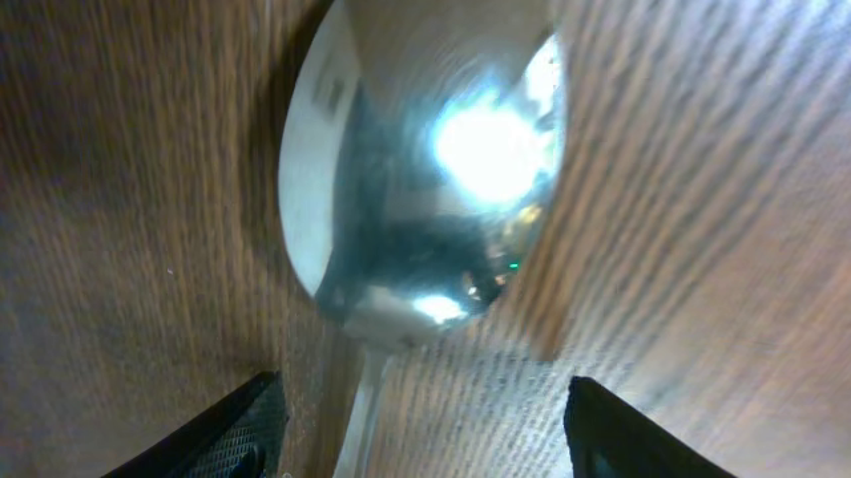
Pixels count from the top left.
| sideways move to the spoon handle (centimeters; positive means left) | +1.8 |
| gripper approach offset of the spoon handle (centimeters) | 0.8 |
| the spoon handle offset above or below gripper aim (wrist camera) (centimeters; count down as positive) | +3.1 |
